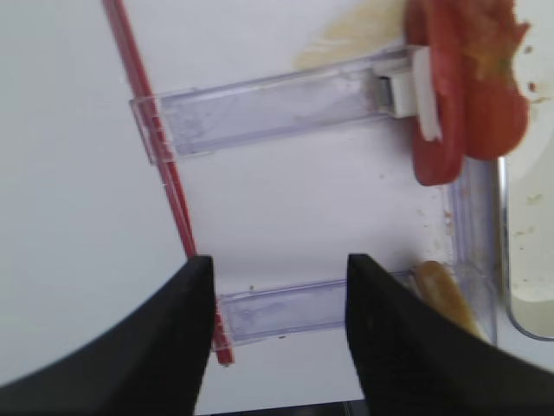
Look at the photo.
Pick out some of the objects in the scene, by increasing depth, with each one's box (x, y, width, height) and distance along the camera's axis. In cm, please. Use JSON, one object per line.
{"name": "red plastic object", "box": [405, 0, 61, 185], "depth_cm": 18.4}
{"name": "white plastic clip", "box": [373, 47, 69, 94], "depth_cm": 19.1}
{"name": "red plastic object", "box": [103, 0, 131, 366], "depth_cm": 22.8}
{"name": "white plate", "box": [507, 0, 47, 338], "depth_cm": 24.4}

